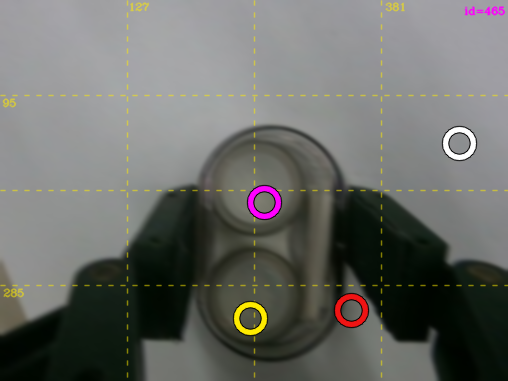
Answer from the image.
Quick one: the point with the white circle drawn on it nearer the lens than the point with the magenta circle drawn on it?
no

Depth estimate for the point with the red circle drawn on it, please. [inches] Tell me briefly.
Estimated at 4.4 inches.

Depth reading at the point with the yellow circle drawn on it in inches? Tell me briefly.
Maybe 3.8 inches.

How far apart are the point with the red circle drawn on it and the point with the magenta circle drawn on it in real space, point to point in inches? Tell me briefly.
I get 2.2 inches.

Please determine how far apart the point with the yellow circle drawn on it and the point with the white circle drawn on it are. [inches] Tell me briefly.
I get 3.4 inches.

